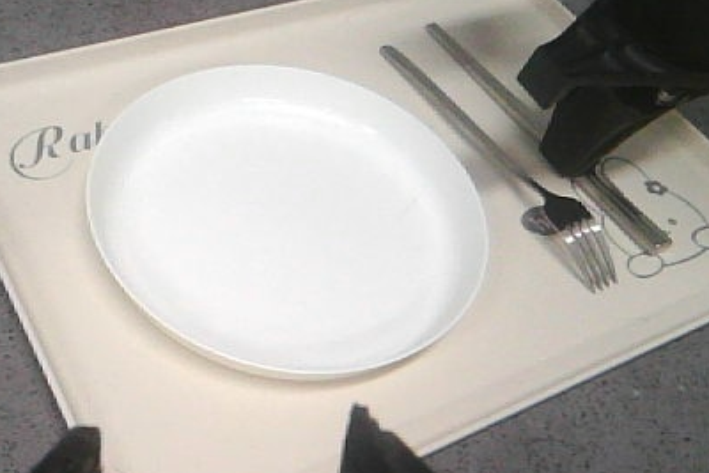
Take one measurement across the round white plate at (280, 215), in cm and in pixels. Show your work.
Real size ≈ 18.1 cm
Opposite edges: (88, 189), (487, 255)
Size in pixels = √((487 - 88)² + (255 - 189)²) = 404 px
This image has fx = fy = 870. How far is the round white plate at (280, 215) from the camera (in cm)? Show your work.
Depth = focal length × real size / size in pixels = 870 × 18.1 / 404 = 39.0 cm
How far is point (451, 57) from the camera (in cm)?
49.7
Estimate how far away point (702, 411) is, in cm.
37.6
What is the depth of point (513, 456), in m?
0.351
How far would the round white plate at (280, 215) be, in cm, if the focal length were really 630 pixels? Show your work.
Depth = focal length × real size / size in pixels = 630 × 18.1 / 404 = 28.2 cm
